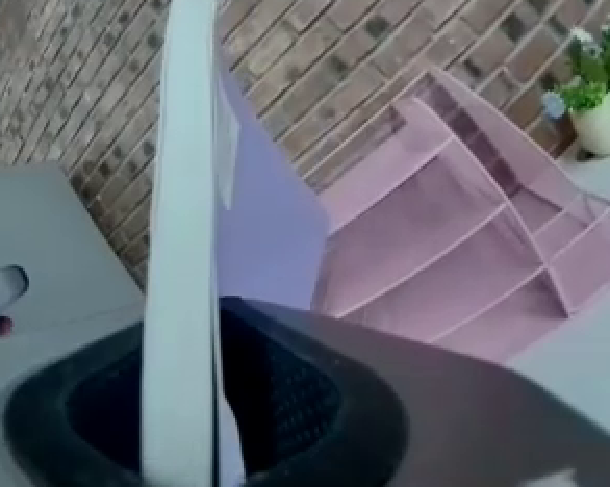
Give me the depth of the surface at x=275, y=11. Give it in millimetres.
500 millimetres

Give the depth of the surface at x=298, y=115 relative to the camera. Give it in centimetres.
57.9 centimetres

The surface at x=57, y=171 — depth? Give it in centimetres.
64.9 centimetres

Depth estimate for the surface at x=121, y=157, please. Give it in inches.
27.1 inches

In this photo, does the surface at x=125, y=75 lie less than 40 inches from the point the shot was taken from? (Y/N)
Y

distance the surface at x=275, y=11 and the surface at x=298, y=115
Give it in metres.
0.215 metres

